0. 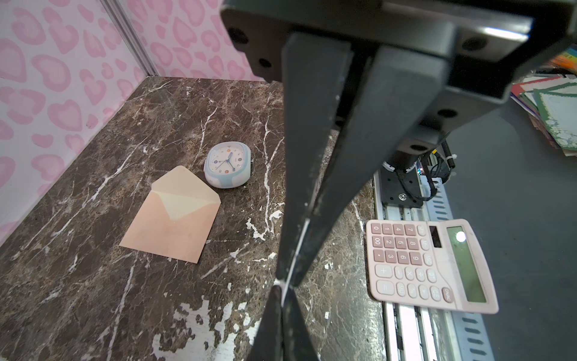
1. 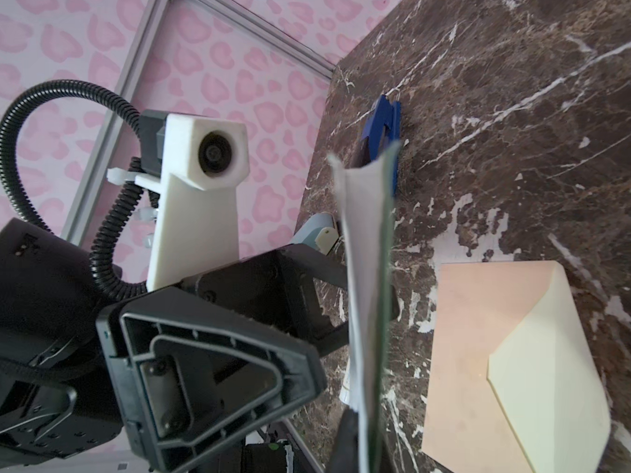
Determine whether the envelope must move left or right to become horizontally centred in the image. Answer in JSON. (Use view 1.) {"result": "left"}
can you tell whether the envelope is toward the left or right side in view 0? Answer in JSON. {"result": "left"}
